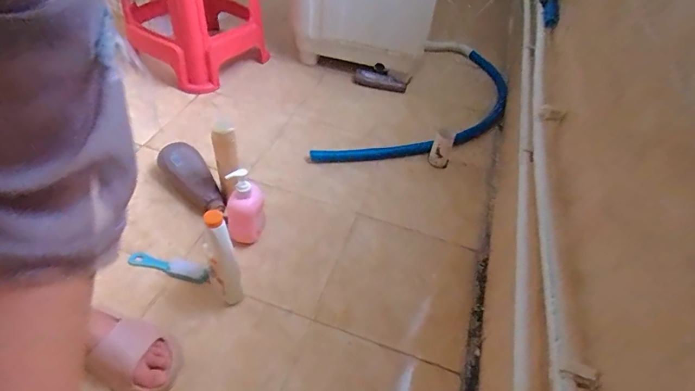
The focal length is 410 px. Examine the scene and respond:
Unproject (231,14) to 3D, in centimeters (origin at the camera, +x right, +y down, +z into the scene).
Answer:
(-42.4, -66.2, 151.2)

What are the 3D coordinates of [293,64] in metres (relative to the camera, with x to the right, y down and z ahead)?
(-0.197, -0.479, 1.509)

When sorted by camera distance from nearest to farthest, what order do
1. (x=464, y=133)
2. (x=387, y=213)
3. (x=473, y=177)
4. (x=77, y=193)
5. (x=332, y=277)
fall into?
(x=77, y=193)
(x=332, y=277)
(x=387, y=213)
(x=473, y=177)
(x=464, y=133)

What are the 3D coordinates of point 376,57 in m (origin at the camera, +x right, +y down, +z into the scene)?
(0.090, -0.437, 1.306)

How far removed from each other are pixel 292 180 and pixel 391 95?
1.744 feet

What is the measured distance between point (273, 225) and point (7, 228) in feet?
2.412

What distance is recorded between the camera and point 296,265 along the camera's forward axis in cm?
87.9

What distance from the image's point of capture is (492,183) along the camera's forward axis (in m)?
1.102

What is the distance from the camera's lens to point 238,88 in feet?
4.389

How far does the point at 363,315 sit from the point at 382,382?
0.127 metres

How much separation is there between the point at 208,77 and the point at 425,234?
871 mm

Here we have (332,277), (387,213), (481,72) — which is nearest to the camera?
(332,277)

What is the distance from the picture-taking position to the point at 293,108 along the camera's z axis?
129.3 cm

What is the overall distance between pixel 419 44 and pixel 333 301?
0.846 m

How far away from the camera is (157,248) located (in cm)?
91.2

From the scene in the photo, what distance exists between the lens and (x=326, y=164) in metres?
1.113

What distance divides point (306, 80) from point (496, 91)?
2.134 feet

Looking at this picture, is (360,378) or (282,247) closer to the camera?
(360,378)

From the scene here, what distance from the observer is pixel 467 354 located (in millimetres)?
777

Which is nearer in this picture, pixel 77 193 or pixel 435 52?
pixel 77 193

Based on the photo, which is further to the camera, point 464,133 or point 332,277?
point 464,133

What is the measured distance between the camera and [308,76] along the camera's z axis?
4.773 feet

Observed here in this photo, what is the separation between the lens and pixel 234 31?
4.680ft
